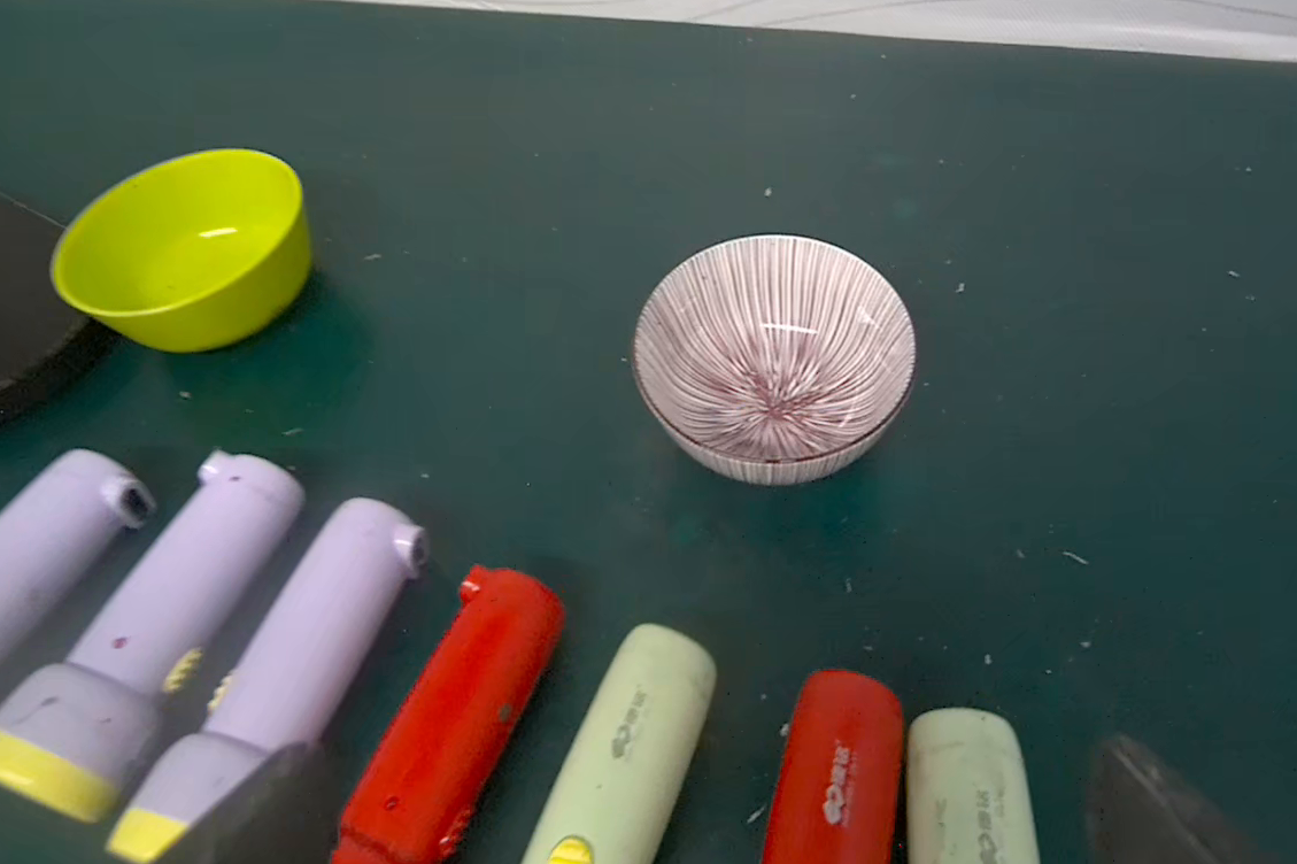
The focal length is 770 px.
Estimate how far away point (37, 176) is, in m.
0.488
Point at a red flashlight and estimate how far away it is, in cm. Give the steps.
Location: (408, 815)
Endpoints: (367, 766), (471, 812)
Size in pixels = sqrt((471 - 367)^2 + (812 - 766)^2) = 114 px
Physical size ≈ 3.5 cm
Distance from the camera = focal length * physical size / size in pixels = 770 * 3.5 / 114 = 23.6 cm
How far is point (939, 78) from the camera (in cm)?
52.0
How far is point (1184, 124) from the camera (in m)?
0.481
